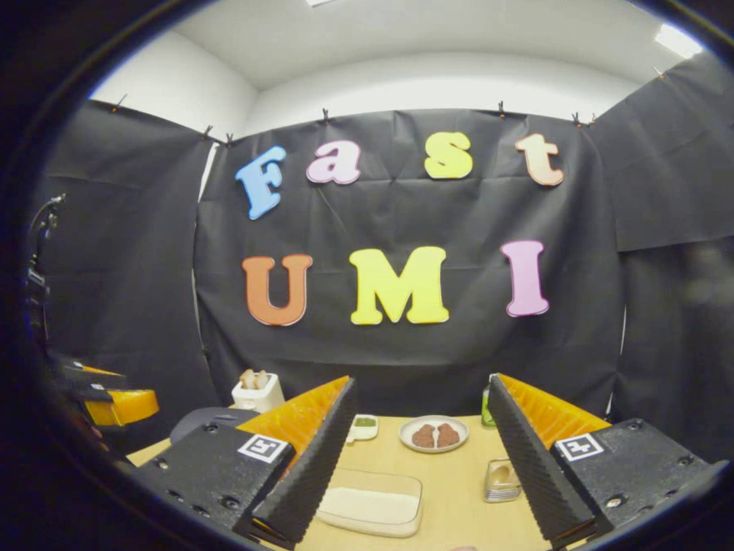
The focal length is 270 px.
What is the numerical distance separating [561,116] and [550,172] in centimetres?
49.9

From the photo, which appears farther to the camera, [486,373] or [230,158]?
[230,158]

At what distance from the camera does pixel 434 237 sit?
3.084 ft

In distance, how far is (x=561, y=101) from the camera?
2.800 feet

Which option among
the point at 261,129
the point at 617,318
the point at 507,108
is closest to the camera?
the point at 617,318

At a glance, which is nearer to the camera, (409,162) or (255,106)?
(409,162)

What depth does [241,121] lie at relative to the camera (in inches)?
47.82

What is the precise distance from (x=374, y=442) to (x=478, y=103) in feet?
5.313

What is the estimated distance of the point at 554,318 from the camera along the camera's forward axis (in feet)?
2.613

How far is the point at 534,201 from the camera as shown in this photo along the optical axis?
863 mm

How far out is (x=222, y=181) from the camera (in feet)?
3.267

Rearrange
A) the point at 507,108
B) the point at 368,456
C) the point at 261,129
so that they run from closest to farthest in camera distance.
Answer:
the point at 368,456 < the point at 507,108 < the point at 261,129

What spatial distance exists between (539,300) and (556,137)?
0.886m

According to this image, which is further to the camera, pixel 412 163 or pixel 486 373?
pixel 412 163

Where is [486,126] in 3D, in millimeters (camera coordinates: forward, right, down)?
(931, 498, -771)

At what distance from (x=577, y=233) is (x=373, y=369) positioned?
1.004 metres

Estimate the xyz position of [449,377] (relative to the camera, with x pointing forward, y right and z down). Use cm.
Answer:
(86.1, 28.2, 41.8)

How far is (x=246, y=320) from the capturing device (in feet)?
3.241

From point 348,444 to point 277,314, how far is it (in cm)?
59.2

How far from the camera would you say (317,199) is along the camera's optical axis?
1024 mm

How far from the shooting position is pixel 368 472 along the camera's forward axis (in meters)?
0.490

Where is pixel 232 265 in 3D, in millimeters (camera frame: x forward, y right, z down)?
(997, -557, -46)

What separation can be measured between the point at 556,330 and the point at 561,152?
902mm
